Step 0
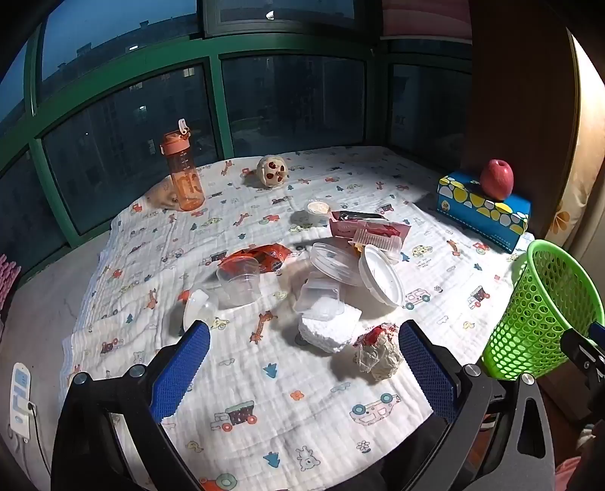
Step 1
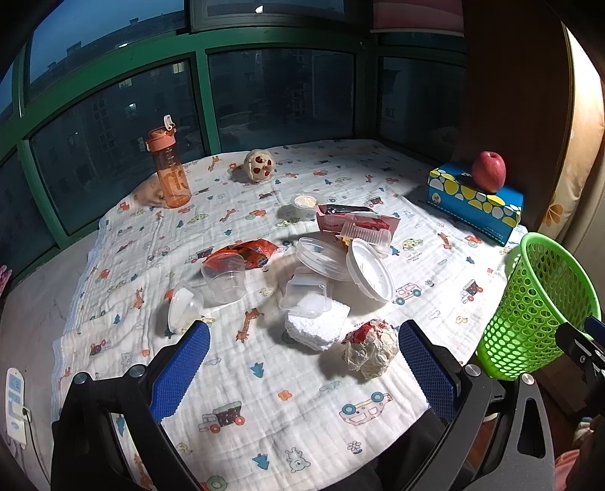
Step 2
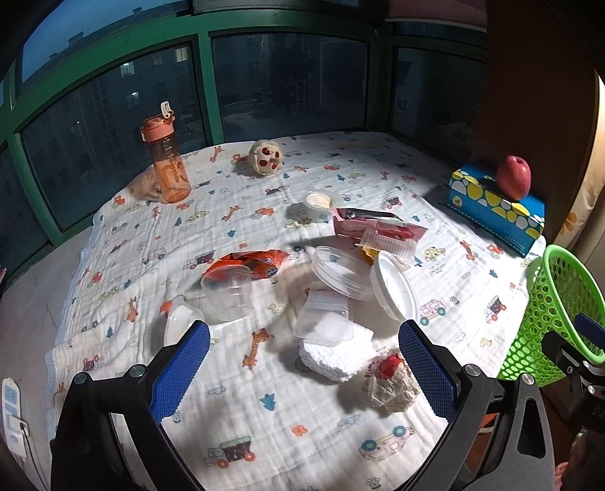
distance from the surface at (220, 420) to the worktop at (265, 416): 5cm.
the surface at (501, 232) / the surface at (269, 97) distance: 70cm.
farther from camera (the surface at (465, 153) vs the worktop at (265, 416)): The surface at (465, 153).
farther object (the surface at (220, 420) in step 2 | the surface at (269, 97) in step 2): The surface at (269, 97) in step 2.
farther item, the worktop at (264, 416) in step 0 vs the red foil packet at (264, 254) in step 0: The red foil packet.
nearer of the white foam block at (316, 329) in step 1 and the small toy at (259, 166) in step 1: The white foam block.
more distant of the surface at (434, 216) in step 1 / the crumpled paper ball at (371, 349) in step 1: The surface at (434, 216) in step 1.
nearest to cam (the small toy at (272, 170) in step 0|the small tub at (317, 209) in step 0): The small tub.
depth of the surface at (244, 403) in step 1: 21cm.
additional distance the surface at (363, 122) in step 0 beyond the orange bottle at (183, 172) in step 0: 34cm.
